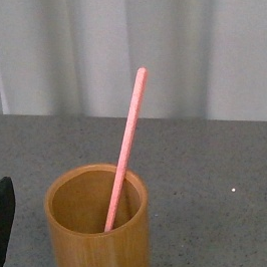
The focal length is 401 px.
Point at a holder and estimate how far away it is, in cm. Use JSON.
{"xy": [99, 254], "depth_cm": 28.8}
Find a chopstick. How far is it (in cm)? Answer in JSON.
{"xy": [124, 150], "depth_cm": 33.0}
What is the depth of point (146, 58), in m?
0.601
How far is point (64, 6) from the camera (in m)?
0.598
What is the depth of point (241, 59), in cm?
59.3
